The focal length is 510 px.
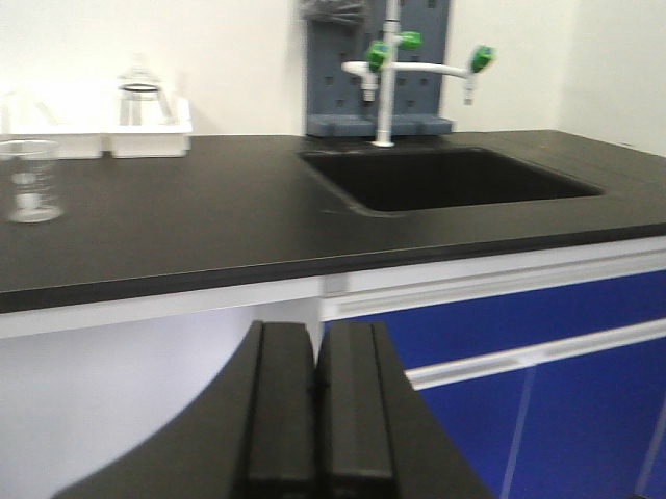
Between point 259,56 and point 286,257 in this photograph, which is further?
point 259,56

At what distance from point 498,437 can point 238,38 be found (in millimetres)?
991

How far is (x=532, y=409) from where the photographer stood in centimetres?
83.8

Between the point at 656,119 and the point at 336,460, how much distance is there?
1.498 m

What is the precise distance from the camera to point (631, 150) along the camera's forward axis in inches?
52.31

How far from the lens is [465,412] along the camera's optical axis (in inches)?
31.08

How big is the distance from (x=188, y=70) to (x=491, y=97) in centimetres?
86.2

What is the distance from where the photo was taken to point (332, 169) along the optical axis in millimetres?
1155

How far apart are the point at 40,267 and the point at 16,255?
51 millimetres

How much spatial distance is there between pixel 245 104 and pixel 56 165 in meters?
0.483

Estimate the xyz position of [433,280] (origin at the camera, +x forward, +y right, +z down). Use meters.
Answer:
(0.693, 0.152, 0.075)

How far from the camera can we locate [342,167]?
3.817 ft

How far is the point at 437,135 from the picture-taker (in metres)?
1.381

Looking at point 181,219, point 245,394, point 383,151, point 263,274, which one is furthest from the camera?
point 383,151

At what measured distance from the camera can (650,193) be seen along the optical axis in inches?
37.84

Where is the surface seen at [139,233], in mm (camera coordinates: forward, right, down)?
(655, -231, 11)

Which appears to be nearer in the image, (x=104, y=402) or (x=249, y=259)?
(x=249, y=259)

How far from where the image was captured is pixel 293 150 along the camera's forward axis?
115.9 centimetres

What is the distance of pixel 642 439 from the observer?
0.981 m

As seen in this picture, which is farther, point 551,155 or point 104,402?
point 551,155

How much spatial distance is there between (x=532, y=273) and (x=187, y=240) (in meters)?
0.490

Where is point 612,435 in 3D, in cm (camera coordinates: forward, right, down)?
(94.0, 53.2, 38.6)

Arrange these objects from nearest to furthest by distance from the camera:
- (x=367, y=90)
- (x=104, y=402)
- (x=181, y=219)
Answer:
(x=181, y=219), (x=104, y=402), (x=367, y=90)
